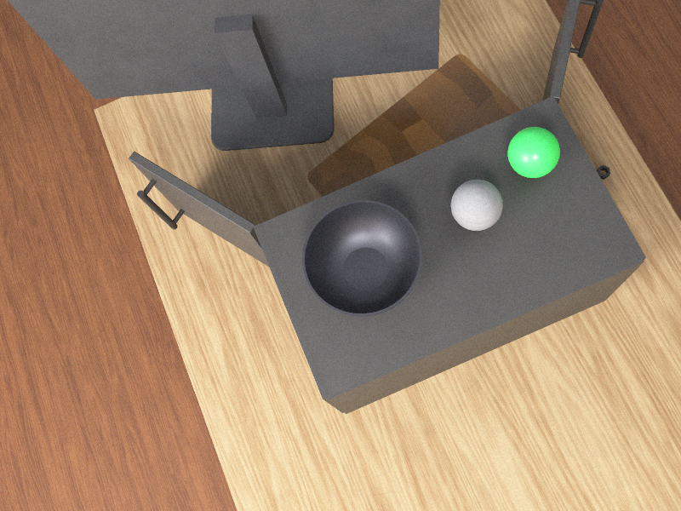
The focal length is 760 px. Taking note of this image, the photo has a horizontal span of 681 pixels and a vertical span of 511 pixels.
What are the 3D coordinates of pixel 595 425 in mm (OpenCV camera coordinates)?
(385, 256, 1141)

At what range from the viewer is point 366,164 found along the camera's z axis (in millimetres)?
1301

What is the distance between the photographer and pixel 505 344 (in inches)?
46.76

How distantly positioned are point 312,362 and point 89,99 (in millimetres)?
1526

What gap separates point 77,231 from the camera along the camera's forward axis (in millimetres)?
2092

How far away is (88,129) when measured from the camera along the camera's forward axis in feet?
7.146

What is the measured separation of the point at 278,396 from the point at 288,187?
356mm

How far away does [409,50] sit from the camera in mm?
1194

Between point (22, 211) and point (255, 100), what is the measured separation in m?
1.143

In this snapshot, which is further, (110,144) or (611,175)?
(110,144)

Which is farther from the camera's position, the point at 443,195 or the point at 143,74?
the point at 143,74

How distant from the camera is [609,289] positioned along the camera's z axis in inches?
42.54

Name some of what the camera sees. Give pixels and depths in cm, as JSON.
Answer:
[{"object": "monitor", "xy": [239, 54], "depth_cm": 114.0}, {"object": "ball", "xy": [477, 204], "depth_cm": 95.1}, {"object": "bowl", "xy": [362, 258], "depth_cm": 101.2}]

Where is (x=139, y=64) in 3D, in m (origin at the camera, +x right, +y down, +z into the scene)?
(-0.321, -0.305, 1.205)

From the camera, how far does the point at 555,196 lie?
100.9 cm

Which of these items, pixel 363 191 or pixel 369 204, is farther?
pixel 363 191

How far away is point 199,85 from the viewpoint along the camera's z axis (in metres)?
1.276

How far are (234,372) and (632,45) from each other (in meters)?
1.482
